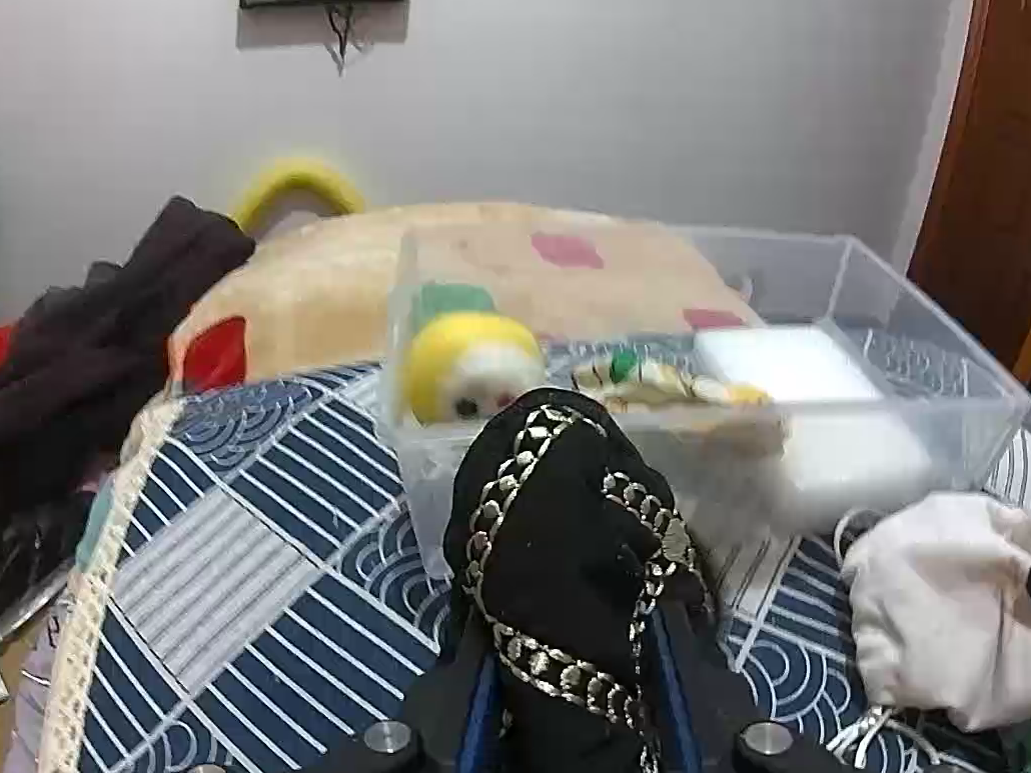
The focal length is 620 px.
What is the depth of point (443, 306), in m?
0.305
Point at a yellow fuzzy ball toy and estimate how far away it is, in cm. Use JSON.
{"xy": [465, 364], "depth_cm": 19.2}
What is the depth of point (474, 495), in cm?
10.7
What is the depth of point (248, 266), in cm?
65.1
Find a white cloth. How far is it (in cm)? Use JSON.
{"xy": [949, 631], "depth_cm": 17.5}
